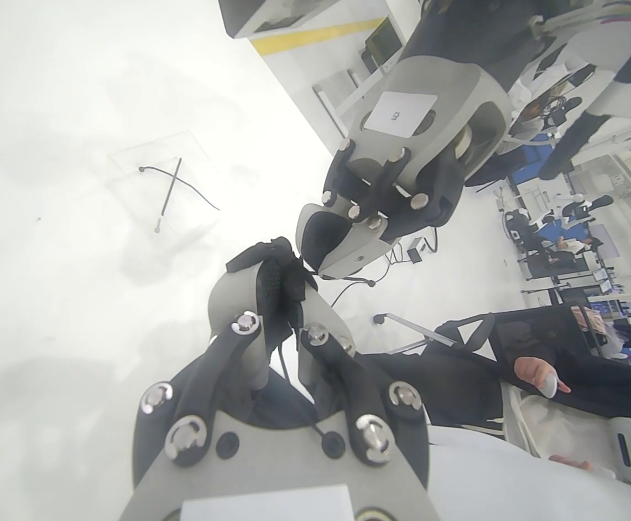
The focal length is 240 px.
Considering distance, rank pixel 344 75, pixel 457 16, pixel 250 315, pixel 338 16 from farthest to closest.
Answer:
pixel 338 16, pixel 344 75, pixel 457 16, pixel 250 315

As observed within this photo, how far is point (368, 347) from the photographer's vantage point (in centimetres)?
144.6

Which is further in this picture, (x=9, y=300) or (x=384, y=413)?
(x=9, y=300)

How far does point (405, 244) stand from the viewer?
2.13 meters

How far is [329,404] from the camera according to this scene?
0.08 metres

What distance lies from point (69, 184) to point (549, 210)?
600.1 centimetres

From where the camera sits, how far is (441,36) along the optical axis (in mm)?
134

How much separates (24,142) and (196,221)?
0.15 metres

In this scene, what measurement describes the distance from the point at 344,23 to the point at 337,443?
132.04 inches

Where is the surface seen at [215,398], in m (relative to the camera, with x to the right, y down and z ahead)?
(-0.029, 0.040, 0.067)

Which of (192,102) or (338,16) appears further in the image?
(338,16)

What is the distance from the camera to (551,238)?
4501 millimetres

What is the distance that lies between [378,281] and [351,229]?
1.60 m

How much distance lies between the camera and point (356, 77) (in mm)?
2332

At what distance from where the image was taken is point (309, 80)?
183.3 cm

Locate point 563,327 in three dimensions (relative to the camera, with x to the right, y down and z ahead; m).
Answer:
(0.888, 0.248, 1.005)

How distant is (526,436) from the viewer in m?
0.82

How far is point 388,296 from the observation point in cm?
173.4

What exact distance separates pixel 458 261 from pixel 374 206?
315.7 centimetres

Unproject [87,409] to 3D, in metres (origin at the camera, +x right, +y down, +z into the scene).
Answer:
(-0.183, 0.120, 0.172)

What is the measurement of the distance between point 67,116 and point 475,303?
11.357 ft

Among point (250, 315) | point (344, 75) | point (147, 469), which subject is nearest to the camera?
point (147, 469)

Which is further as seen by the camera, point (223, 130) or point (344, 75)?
point (344, 75)
